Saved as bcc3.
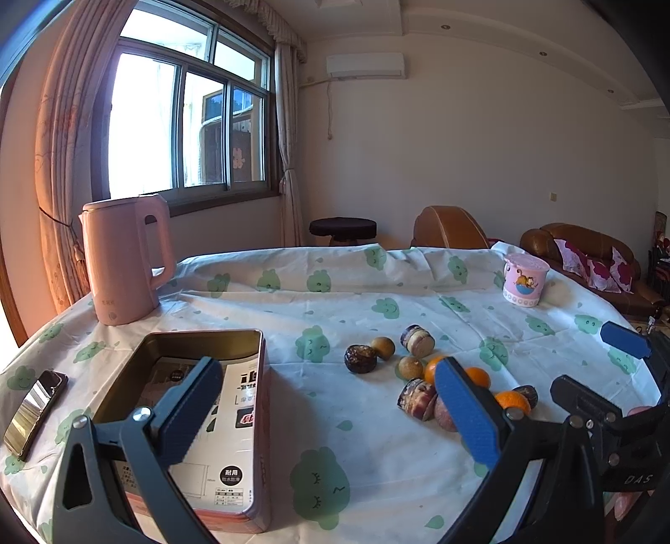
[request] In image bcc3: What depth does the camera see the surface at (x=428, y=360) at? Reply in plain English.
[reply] It's roughly 27.9cm from the lens.
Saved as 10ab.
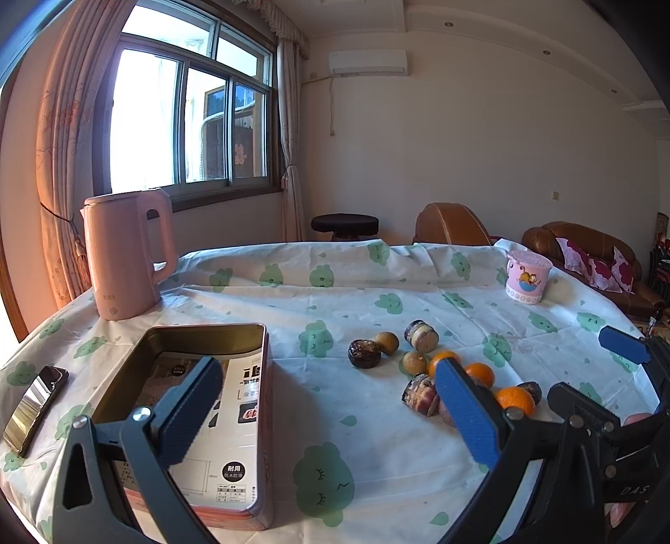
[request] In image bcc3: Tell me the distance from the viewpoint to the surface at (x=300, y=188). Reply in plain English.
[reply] 250.4cm from the camera.
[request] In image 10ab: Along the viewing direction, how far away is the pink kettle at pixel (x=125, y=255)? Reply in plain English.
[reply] Roughly 32.4cm.
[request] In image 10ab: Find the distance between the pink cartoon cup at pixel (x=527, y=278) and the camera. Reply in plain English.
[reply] Approximately 36.8cm.
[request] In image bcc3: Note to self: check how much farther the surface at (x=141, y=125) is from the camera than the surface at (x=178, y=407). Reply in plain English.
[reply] I'd say 81.9cm.
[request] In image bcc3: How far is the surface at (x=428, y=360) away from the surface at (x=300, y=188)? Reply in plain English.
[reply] Best guess: 251.3cm.
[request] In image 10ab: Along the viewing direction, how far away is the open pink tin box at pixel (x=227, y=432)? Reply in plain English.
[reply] That's 17.9cm.
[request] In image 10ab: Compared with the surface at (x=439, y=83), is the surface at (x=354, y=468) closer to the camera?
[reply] Yes.
